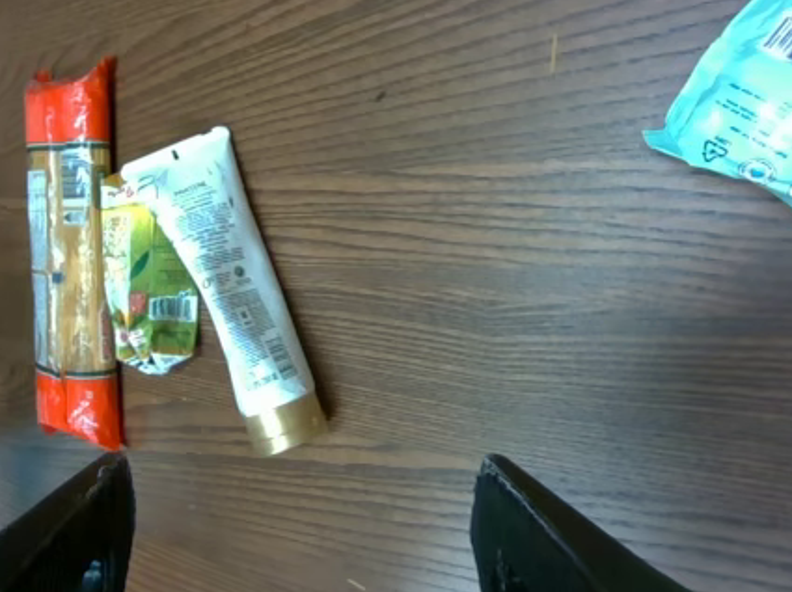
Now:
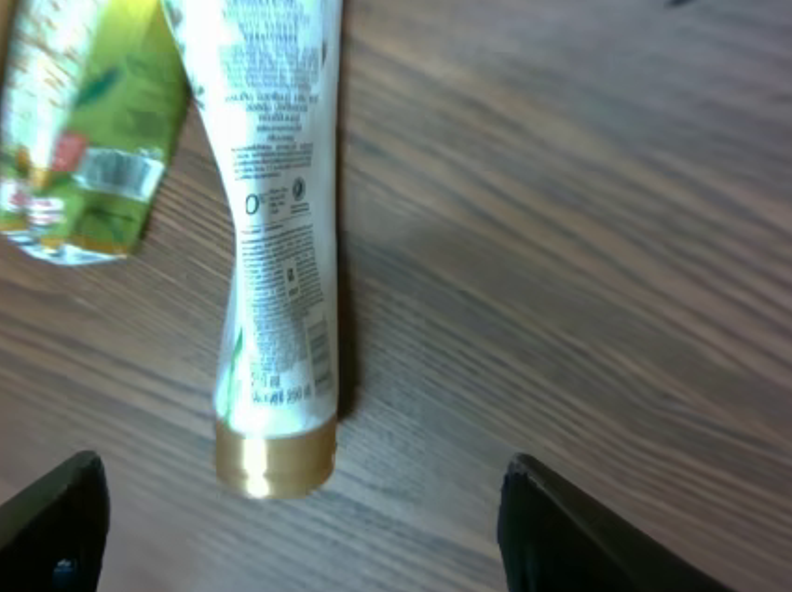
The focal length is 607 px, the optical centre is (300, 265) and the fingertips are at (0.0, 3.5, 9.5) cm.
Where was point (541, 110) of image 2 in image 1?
[348, 178]
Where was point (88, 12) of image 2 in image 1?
[125, 232]
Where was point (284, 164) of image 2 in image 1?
[222, 260]
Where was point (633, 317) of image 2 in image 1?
[449, 264]
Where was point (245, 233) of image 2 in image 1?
[208, 297]
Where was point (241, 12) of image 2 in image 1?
[180, 201]
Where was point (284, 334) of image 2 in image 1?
[247, 345]
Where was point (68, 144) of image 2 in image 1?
[136, 298]
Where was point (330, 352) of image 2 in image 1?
[291, 355]
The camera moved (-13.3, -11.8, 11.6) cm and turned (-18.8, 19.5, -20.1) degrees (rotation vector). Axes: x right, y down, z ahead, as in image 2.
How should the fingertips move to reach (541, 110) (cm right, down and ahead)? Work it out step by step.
In image 1: (348, 178)
Lens distortion: small
Corrected for the turn = (348, 178) rotated by (18.8, -19.5, 20.1) degrees = (204, -59)
Shift in x = 204 - 541 = -337 px
Pixels from centre = 204 - 300 = -96 px
Depth = (focal length × move right - pixels from centre × move ahead) / shift = (607 × (-13.3) - (-96) × 11.6) / (-337) = (-8073.1 - (-1113.6)) / (-337) = -6959.5 / (-337) = 20.7 cm
Right of the camera = (x - centre x) × depth / focal length = (541 - 300) × 20.7 / 607 = 8.2 cm
Down from the camera = (y - centre y) × depth / focal length = (110 - 265) × 20.7 / 607 = -5.3 cm
From the fingertips = (right, down, depth) - fingertips = (8.2, -5.3, 20.7) - (0.0, 3.5, 9.5) = (8.2, -8.8, 11.2) cm
Is that point where the fingertips would close? no
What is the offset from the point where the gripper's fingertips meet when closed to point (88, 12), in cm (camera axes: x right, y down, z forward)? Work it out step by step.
In image 1: (125, 232)
Lens distortion: small
Corrected for the turn = (125, 232) rotated by (18.8, -19.5, 20.1) degrees = (-94, -126)
Shift in x = -94 - 88 = -182 px
Pixels from centre = -94 - 300 = -394 px
Depth = (focal length × move right - pixels from centre × move ahead) / shift = (607 × (-13.3) - (-394) × 11.6) / (-182) = (-8073.1 - (-4570.4)) / (-182) = -3502.7 / (-182) = 19.2 cm
Right of the camera = (x - centre x) × depth / focal length = (88 - 300) × 19.2 / 607 = -6.7 cm
Down from the camera = (y - centre y) × depth / focal length = (12 - 265) × 19.2 / 607 = -8.0 cm
From the fingertips = (right, down, depth) - fingertips = (-6.7, -8.0, 19.2) - (0.0, 3.5, 9.5) = (-6.7, -11.5, 9.7) cm
Is that point where the fingertips would close? no
